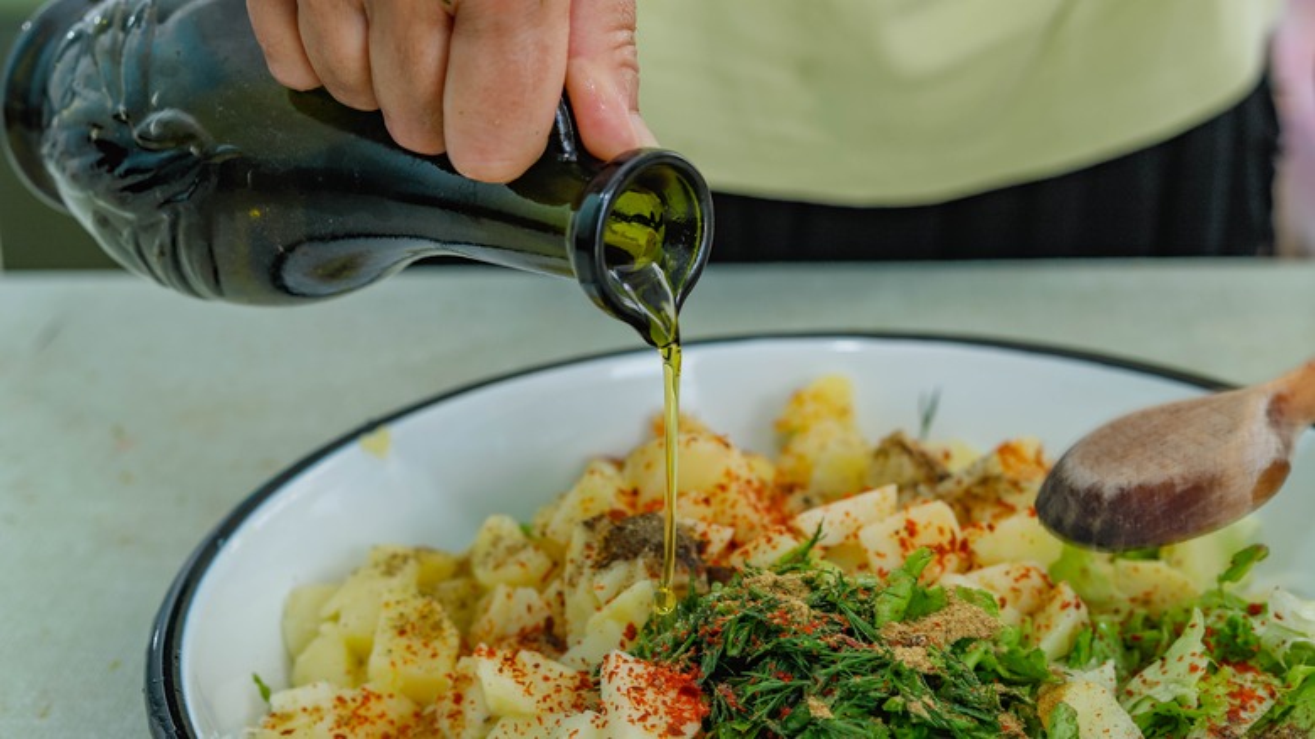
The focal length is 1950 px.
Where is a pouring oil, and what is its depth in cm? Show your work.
Position in the image: (665, 336)
Opposite edges: (638, 191), (675, 606)
Size in pixels = √((675 − 638)² + (606 − 191)²) = 417 px
True size ≈ 9.7 cm
Depth = focal length × true size / size in pixels = 1950 × 9.7 / 417 = 45.4 cm
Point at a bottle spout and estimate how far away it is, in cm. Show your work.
Position in the image: (643, 238)
Opposite edges: (636, 329), (651, 149)
Size in pixels = √((651 − 636)² + (329 − 149)²) = 181 px
True size ≈ 4.2 cm
Depth = focal length × true size / size in pixels = 1950 × 4.2 / 181 = 45.2 cm
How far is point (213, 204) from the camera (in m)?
0.493
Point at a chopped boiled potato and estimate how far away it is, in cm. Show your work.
Position in the image: (528, 684)
Opposite edges: (474, 672), (587, 695)
Size in pixels = √((587 − 474)² + (695 − 672)²) = 115 px
True size ≈ 2.8 cm
Depth = focal length × true size / size in pixels = 1950 × 2.8 / 115 = 47.5 cm
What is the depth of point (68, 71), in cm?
51.5
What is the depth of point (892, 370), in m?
0.624
